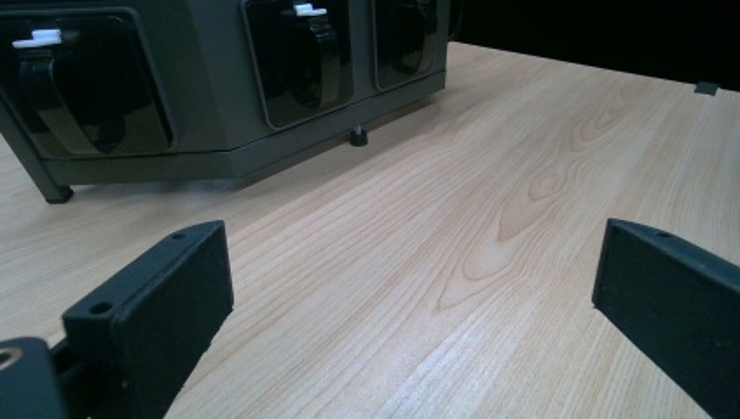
Along the viewing direction, how far away is pixel [655, 84]?
Answer: 475 mm
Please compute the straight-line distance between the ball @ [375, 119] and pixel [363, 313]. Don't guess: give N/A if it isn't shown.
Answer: N/A
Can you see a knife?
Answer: no
Depth comparison between pixel [239, 140] and pixel [405, 79]: which is farther?
Answer: pixel [405, 79]
